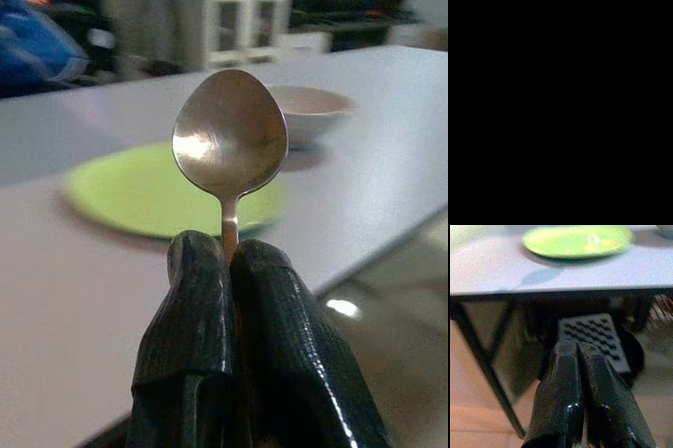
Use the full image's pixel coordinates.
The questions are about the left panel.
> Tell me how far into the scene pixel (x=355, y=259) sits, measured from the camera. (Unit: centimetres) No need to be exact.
34 cm.
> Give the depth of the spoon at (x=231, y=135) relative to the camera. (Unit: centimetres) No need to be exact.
It's roughly 13 cm from the lens.
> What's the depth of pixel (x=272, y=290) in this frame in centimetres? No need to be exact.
Approximately 7 cm.
